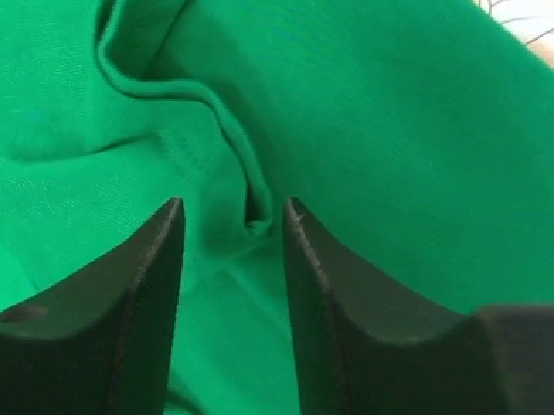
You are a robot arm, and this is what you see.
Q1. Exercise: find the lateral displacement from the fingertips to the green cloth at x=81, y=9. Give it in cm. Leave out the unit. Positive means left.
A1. +4.9

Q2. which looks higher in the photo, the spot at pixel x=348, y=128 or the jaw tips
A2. the spot at pixel x=348, y=128

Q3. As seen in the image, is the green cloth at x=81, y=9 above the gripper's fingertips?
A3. yes

